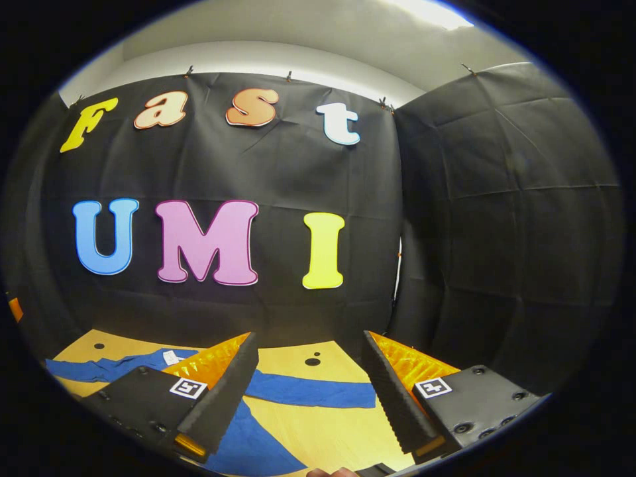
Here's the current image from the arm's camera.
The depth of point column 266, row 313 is 73.7 cm.
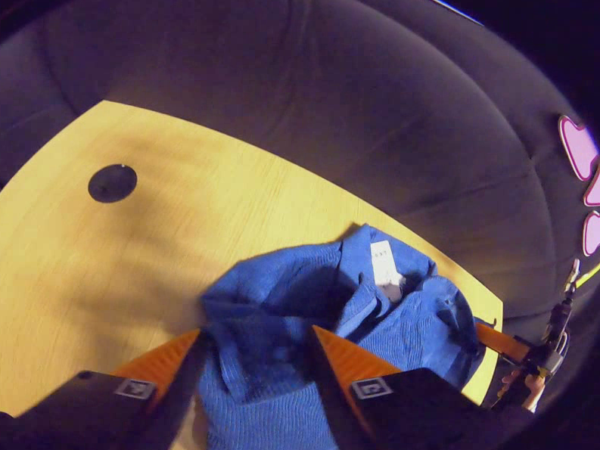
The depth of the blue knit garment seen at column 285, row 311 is 22.4 cm.
